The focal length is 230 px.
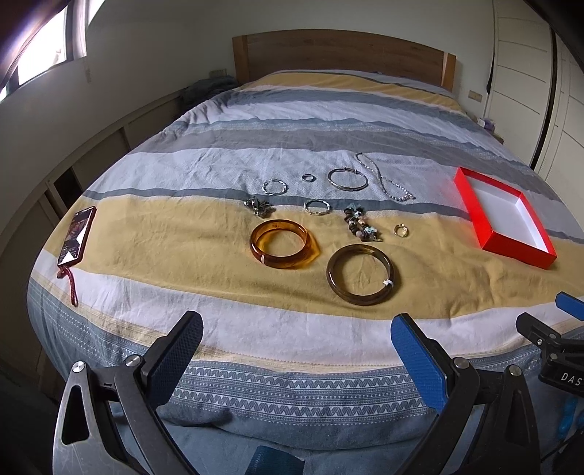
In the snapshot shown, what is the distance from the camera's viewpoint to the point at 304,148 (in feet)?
1.54

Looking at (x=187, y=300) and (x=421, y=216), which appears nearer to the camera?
(x=187, y=300)

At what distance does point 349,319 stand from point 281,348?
0.07m

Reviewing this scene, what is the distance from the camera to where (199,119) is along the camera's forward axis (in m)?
0.71

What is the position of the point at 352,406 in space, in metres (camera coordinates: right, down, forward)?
(0.043, 0.120, 0.137)

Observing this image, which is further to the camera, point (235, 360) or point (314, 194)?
point (314, 194)

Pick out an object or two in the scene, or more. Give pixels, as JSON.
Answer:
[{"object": "phone", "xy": [77, 234]}]

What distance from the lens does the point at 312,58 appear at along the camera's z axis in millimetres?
1289

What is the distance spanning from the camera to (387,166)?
1.335 ft

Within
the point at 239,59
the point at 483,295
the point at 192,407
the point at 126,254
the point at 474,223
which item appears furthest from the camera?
the point at 239,59

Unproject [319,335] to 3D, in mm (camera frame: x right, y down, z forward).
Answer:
(22, 81, 200)

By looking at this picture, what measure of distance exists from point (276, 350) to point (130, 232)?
0.29 metres

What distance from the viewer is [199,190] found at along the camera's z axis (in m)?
0.35

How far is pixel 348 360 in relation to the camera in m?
0.18

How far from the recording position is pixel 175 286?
0.23m

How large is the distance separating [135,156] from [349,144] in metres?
0.59

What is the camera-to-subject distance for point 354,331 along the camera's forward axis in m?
0.20

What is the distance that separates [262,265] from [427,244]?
216 millimetres
